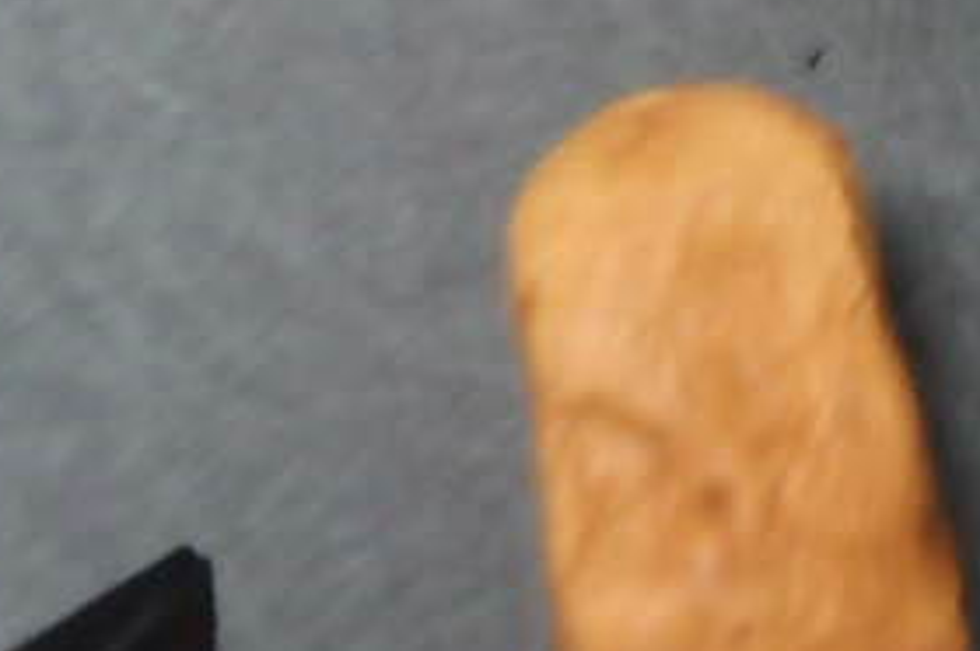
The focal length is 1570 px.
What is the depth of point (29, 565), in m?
0.218
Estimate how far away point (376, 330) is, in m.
0.231
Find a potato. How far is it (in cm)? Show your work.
Pixel: (733, 453)
Opposite edges: (537, 493), (926, 441)
Apparent size = sqrt((926 - 537)^2 + (493 - 441)^2) = 392 px
Actual size: about 4.7 cm
Distance = focal length * actual size / apparent size = 1570 * 4.7 / 392 = 18.8 cm
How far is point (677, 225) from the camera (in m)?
0.193
